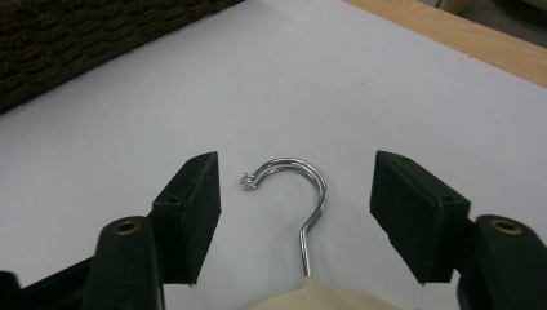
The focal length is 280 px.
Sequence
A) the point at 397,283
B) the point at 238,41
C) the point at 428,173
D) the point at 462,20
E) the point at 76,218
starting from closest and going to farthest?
the point at 428,173, the point at 397,283, the point at 76,218, the point at 238,41, the point at 462,20

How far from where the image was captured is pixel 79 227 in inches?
6.85

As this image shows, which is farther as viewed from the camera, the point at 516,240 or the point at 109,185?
the point at 109,185

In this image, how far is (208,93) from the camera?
24.0 cm

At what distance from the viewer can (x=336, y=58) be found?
0.26 m

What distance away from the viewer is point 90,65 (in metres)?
0.25

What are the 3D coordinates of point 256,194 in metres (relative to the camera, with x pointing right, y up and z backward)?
(-0.011, -0.026, -0.183)

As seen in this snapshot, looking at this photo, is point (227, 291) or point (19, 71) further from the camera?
point (19, 71)

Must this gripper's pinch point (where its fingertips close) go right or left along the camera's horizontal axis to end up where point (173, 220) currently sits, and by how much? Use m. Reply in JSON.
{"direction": "left", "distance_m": 0.033}

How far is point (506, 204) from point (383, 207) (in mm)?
129

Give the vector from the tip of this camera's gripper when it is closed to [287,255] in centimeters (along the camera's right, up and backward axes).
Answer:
(-0.1, -5.0, -4.7)

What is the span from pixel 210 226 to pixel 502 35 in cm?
36.9

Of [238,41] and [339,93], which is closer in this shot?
[339,93]

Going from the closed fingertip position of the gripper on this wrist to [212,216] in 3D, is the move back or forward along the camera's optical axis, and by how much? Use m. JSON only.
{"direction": "back", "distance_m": 0.021}

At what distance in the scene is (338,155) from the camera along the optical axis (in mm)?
197

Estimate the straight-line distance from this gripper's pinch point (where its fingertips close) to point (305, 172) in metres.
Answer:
0.08

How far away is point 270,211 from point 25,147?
19.6 cm

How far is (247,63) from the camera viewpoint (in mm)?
260

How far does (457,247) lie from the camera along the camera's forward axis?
2.81 inches

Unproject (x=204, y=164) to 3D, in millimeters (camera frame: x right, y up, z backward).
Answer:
(-22, -3, -90)

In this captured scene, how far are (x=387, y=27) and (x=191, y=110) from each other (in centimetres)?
21.3

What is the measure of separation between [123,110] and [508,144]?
0.29m

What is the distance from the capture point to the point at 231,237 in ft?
0.55

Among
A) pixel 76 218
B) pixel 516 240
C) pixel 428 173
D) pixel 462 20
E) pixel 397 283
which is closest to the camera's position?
pixel 516 240

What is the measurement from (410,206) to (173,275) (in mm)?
68

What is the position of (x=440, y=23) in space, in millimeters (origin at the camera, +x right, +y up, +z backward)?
(190, 148, -315)

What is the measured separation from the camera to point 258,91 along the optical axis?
239 millimetres
